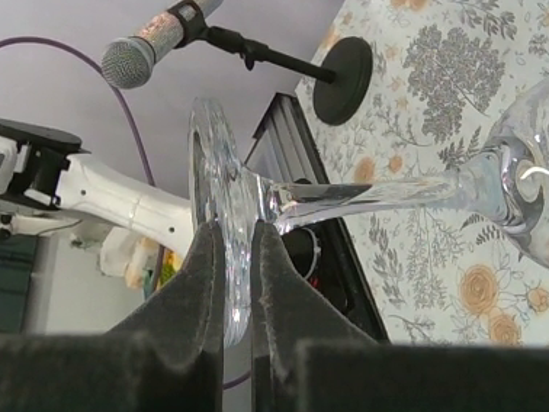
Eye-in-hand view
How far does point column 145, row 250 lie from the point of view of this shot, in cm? 114.5 cm
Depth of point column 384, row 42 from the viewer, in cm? 66.2 cm
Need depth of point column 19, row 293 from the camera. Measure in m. 2.695 m
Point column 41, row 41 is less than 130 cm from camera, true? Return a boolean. True
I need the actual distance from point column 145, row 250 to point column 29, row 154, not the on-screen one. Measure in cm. 50.8 cm
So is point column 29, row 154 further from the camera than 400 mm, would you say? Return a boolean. True
